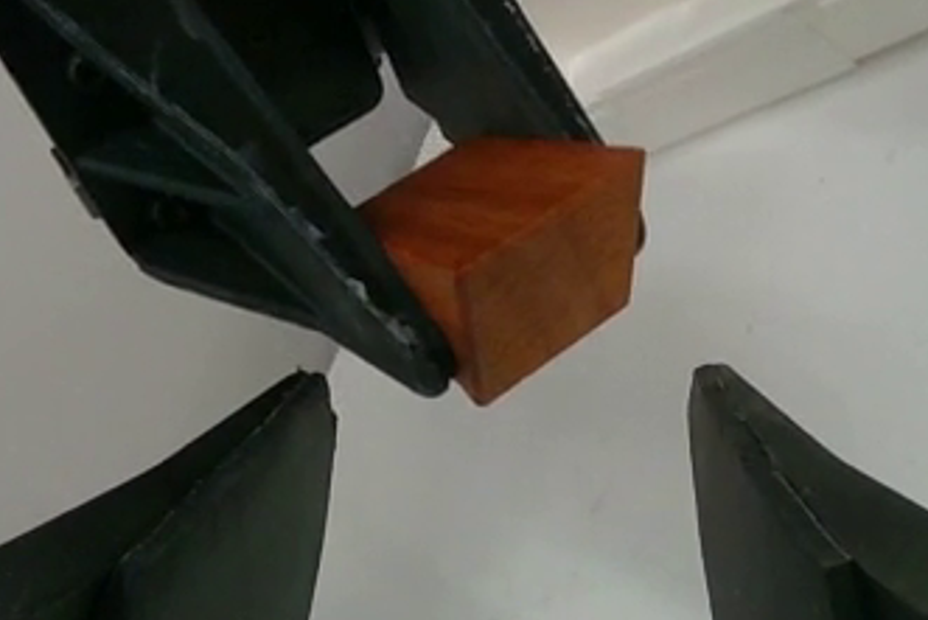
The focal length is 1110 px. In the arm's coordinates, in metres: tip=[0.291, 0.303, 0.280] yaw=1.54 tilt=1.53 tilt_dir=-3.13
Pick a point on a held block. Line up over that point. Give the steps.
Held block: pixel (525, 251)
Where the gripper would land: (510, 392)
Offset right in the picture ≈ 0.016 m
Offset up in the picture ≈ 0.009 m
Picture right, in the arm's axes = (cos(yaw), sin(yaw)) = (cos(1.54), sin(1.54)) = (0.031, 1.000)
Picture up, in the arm's axes = (-sin(yaw), cos(yaw)) = (-1.000, 0.031)
Move = offset right × picture right + offset up × picture up = 0.016 × (0.031, 1.000) + 0.009 × (-1.000, 0.031) = (-0.009, 0.016) m
Target = tip + move = (0.291, 0.303) + (-0.009, 0.016) = (0.282, 0.319) m
Length of the move = √((-0.009)² + 0.016²) = 0.018 m
Lined up to begin with (within 0.02 m)? 0.018 < 0.02, so yes
